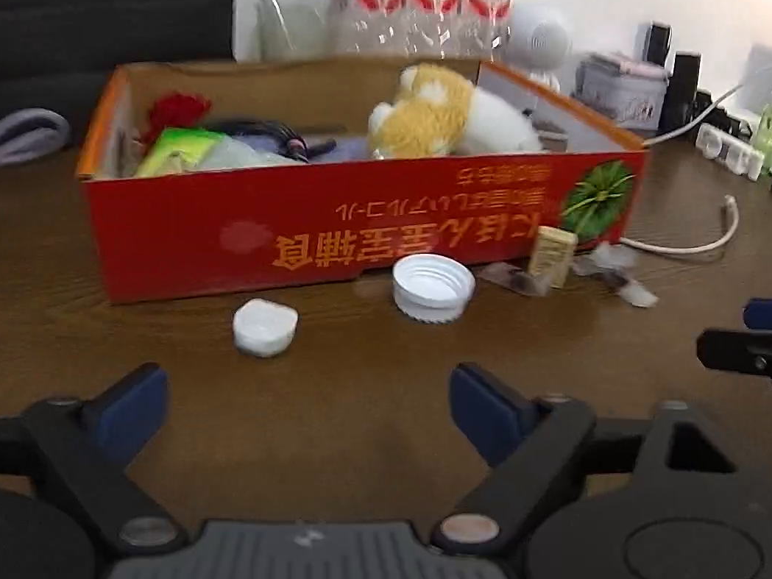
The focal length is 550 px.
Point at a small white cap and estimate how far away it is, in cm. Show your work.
Position in the image: (266, 327)
Edges: (232, 320), (293, 337)
Apparent size = sqrt((293 - 232)**2 + (337 - 320)**2) = 63 px
Actual size ~ 2.9 cm
Distance = focal length * actual size / apparent size = 550 * 2.9 / 63 = 25.3 cm
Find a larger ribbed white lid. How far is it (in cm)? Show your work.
Position in the image: (433, 289)
Edges: (392, 289), (475, 289)
Apparent size = 475 - 392 = 83 px
Actual size ~ 4.3 cm
Distance = focal length * actual size / apparent size = 550 * 4.3 / 83 = 28.5 cm
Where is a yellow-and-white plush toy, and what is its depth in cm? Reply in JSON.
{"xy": [443, 111], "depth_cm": 38.5}
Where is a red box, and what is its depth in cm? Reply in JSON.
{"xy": [366, 221], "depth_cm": 27.7}
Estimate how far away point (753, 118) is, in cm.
69.5
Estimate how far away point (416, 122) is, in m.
0.376
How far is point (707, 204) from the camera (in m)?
0.425
